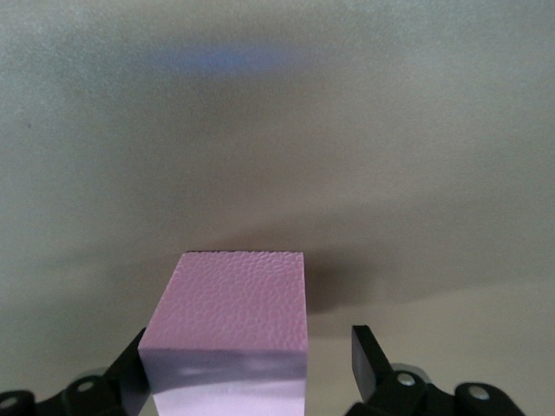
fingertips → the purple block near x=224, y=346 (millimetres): 48
